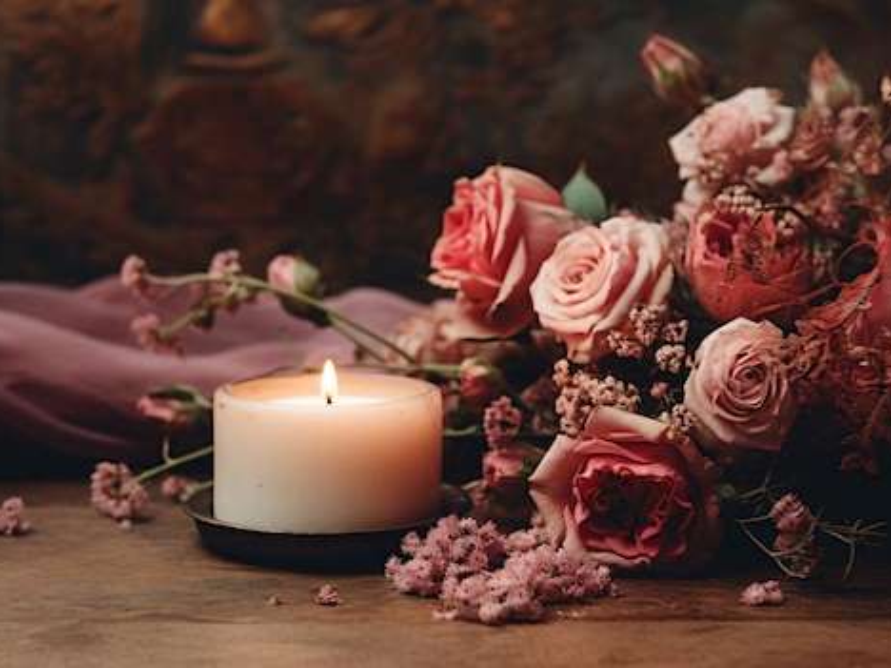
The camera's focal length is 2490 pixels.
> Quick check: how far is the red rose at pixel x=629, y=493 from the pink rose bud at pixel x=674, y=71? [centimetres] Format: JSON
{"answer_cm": 19.5}
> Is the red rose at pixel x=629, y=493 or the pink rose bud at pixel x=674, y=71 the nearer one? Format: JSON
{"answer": "red rose"}
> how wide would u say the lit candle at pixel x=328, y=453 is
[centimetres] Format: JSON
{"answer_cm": 7.3}
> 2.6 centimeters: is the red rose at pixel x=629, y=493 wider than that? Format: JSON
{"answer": true}
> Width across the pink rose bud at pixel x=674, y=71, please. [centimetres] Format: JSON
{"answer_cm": 2.0}
